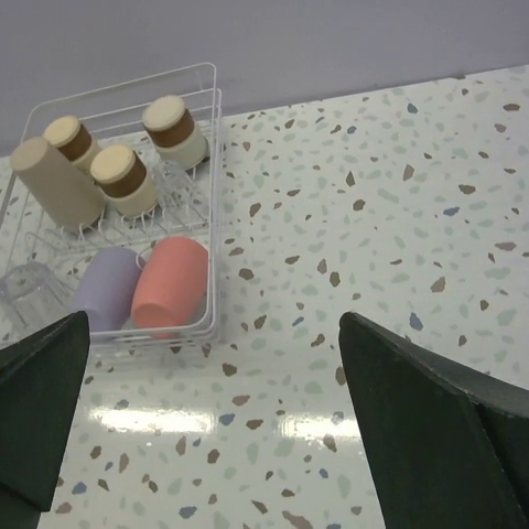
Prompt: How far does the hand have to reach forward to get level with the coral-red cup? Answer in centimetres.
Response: 18.6 cm

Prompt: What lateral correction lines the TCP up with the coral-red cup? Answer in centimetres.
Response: 4.7 cm left

